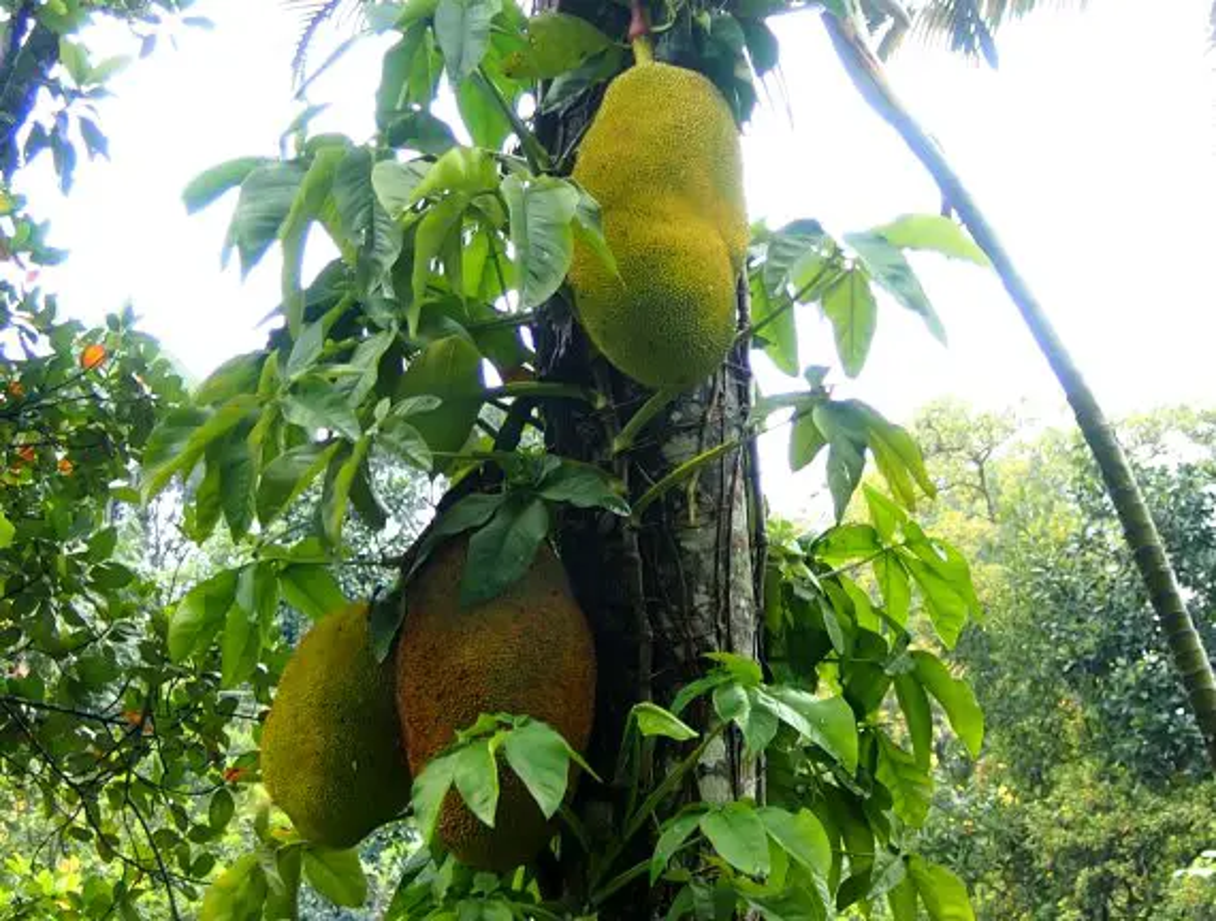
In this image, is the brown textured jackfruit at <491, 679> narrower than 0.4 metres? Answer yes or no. Yes
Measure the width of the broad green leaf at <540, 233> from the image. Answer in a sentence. It measures about 0.08 metres.
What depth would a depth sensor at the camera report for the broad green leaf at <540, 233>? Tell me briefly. Looks like 2.45 metres.
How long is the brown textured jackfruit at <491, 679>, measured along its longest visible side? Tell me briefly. 0.44 metres end to end.
